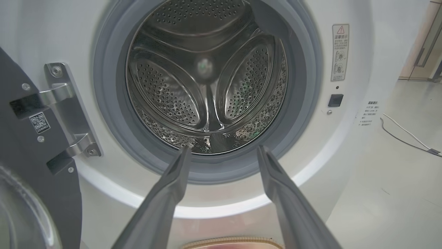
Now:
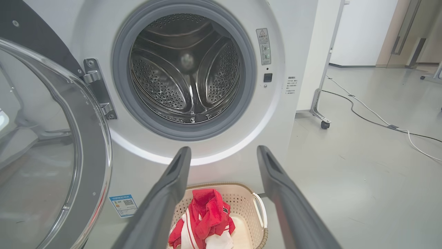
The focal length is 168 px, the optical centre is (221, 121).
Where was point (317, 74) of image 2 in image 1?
hidden
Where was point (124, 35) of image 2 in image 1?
[112, 23]
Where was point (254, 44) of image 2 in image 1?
[325, 49]
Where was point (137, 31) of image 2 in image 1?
[136, 18]
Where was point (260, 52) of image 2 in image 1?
[332, 61]
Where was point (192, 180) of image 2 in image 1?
[207, 234]
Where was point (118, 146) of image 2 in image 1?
[102, 194]
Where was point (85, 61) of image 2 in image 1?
[46, 66]
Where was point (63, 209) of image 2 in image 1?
out of view
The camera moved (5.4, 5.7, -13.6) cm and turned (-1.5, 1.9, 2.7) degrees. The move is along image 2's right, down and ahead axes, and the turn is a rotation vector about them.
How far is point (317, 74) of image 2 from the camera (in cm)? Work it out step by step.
Match in image 1: hidden, so can't triangulate
Depth ≈ 100.0 cm
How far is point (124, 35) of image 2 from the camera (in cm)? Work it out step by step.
Match in image 1: (112, 23)
Lens distortion: too large to triangulate
Depth ≈ 29.8 cm
